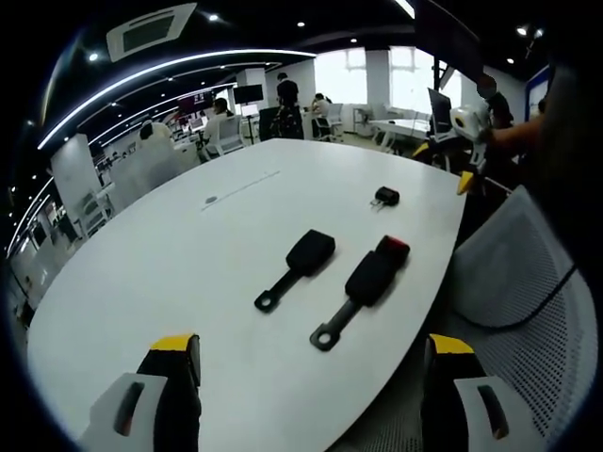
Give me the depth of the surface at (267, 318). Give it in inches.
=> It's 9.8 inches away.
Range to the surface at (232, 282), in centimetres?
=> The surface at (232, 282) sits about 29.8 centimetres away.
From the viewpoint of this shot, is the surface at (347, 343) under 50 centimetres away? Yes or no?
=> Yes
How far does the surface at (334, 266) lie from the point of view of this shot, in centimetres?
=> Maybe 30.9 centimetres.
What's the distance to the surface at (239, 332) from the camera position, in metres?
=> About 0.232 metres.
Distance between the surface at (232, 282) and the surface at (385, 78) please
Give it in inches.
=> My estimate is 189.6 inches.
